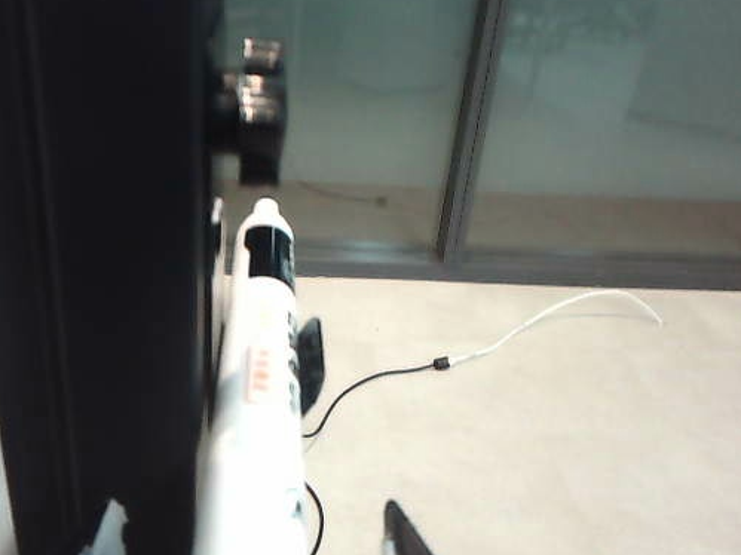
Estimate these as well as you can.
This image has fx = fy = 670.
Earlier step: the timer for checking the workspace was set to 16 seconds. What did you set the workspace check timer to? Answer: 16 seconds
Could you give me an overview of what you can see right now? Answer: A white, pen-like object is close to the camera, beside a large dark upright shape on the left. Behind it is a pale surface with a thin cable on it. Dark-framed, glass-like panels run across the top of the view.
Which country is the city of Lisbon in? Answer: Lisbon is in Portugal.
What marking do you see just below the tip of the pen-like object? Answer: There is a black band just below its tip.
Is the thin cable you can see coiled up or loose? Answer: Loose
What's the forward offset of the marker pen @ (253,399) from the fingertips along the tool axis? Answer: 1.8 centimeters.
